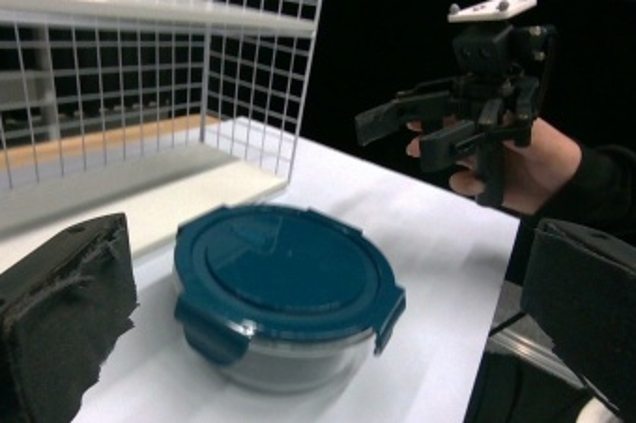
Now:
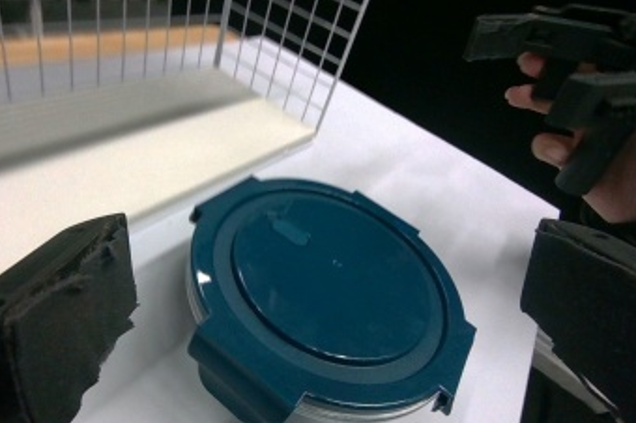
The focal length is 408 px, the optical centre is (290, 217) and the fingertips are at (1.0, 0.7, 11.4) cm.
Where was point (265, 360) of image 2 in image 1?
[228, 314]
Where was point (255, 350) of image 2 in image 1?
[221, 309]
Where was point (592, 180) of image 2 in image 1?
[499, 191]
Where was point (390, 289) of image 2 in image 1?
[332, 267]
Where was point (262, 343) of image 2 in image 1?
[227, 304]
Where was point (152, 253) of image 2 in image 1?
[152, 278]
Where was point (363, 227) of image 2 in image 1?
[312, 230]
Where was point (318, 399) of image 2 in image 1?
[270, 336]
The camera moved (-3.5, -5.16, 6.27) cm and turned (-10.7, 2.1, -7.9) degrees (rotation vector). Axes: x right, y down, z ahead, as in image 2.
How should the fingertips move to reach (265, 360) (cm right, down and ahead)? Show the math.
Same point in image 1: (228, 314)
Lens distortion: small
Without the rotation = (228, 314) rotated by (10.7, -2.1, 7.9) degrees = (207, 226)
Shift in y = 226 - 360 = -134 px
Pixels from centre = 226 - 217 = 9 px
Depth = (focal length * move down - pixels from centre * move ahead) / shift = (408 * (-5.16) - 9 * 6.27) / (-134) = (-2105.28 - 56.43) / (-134) = -2161.71 / (-134) = 16.1 cm
Right of the camera = (x - centre x) * depth / focal length = (265 - 290) * 16.1 / 408 = -1.0 cm
Down from the camera = (y - centre y) * depth / focal length = (360 - 217) * 16.1 / 408 = 5.6 cm
From the fingertips = (right, down, depth) - fingertips = (-1.0, 5.6, 16.1) - (1.0, 0.7, 11.4) = (-2.0, 4.9, 4.7) cm
Would closing now pinch that exact spot? no
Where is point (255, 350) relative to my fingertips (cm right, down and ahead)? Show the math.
Same point in image 1: (221, 309)
Lens distortion: small
Without the rotation = (221, 309) rotated by (10.7, -2.1, 7.9) degrees = (201, 221)
Shift in y = 221 - 350 = -129 px
Pixels from centre = 221 - 217 = 4 px
Depth = (focal length * move down - pixels from centre * move ahead) / shift = (408 * (-5.16) - 4 * 6.27) / (-129) = (-2105.28 - 25.08) / (-129) = -2130.36 / (-129) = 16.5 cm
Right of the camera = (x - centre x) * depth / focal length = (255 - 290) * 16.5 / 408 = -1.4 cm
Down from the camera = (y - centre y) * depth / focal length = (350 - 217) * 16.5 / 408 = 5.4 cm
From the fingertips = (right, down, depth) - fingertips = (-1.4, 5.4, 16.5) - (1.0, 0.7, 11.4) = (-2.4, 4.7, 5.1) cm
Would closing now pinch that exact spot? no
